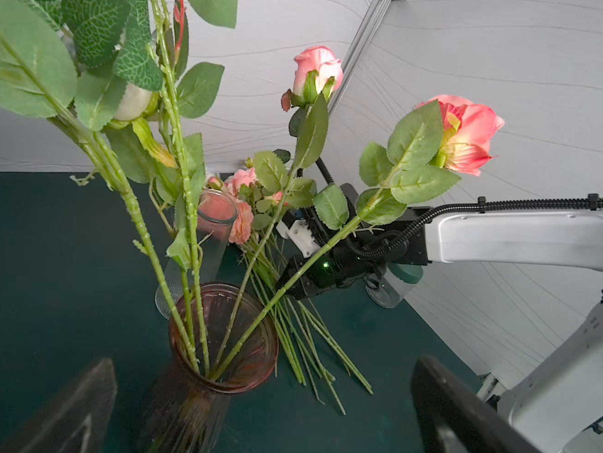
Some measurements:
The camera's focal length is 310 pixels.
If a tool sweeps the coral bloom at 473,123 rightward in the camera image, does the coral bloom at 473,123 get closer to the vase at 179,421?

No

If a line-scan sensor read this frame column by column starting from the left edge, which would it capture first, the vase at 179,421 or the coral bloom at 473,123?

The vase

